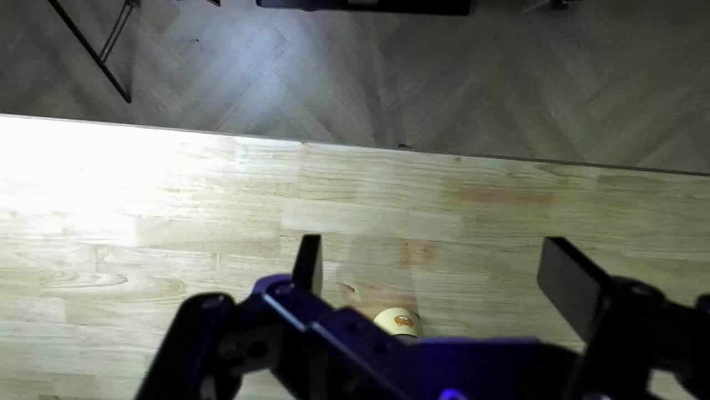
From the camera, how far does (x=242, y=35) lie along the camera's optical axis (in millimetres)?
1412

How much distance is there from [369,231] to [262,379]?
13.25 inches

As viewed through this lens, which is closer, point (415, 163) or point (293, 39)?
point (415, 163)

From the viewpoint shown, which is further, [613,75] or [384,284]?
[613,75]

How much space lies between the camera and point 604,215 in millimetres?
633

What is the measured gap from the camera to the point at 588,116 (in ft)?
4.74

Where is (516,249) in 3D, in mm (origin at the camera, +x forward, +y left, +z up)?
(650, -254, -75)

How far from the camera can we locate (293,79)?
1.44 m

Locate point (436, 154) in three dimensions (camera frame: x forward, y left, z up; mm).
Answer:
(605, -117, 71)

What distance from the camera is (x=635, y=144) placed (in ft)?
4.81

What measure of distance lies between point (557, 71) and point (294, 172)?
1.19 m

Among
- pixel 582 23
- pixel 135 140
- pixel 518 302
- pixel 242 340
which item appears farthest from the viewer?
pixel 582 23

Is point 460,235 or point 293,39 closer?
point 460,235

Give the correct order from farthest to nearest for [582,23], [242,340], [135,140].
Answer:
[582,23] > [135,140] > [242,340]

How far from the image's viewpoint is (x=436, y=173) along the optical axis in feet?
2.01

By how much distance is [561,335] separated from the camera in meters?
0.70

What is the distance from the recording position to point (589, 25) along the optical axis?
1.38 m

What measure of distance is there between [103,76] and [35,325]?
1072mm

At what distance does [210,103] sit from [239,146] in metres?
0.97

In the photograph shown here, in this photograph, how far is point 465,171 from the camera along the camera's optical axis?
2.008 feet

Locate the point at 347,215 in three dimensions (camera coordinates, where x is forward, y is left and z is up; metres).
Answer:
(0.633, 0.015, -0.021)

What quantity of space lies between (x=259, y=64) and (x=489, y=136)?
0.86 metres

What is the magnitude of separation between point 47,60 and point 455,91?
4.764 ft
